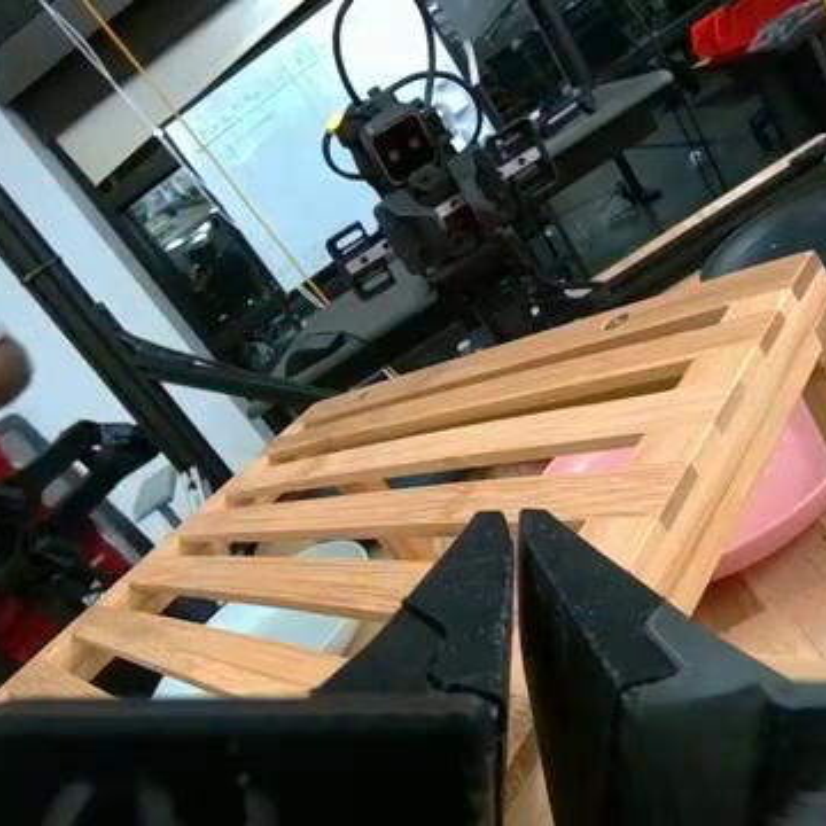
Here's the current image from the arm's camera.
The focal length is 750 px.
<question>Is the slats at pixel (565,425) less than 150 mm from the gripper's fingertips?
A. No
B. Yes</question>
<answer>B</answer>
